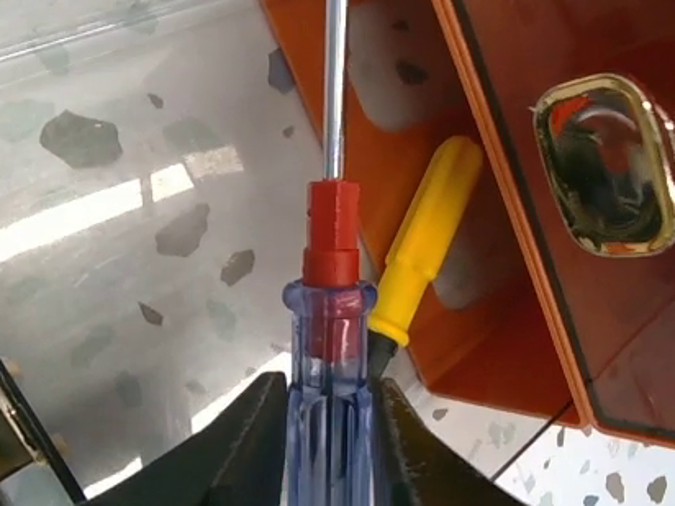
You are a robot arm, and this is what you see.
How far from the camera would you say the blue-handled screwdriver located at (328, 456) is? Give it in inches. 5.0
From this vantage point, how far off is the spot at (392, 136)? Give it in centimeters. 23.9
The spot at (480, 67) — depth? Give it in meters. 0.157
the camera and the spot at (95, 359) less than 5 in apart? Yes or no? no
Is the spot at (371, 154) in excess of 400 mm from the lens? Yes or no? no
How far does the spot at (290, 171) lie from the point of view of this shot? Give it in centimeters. 21.9
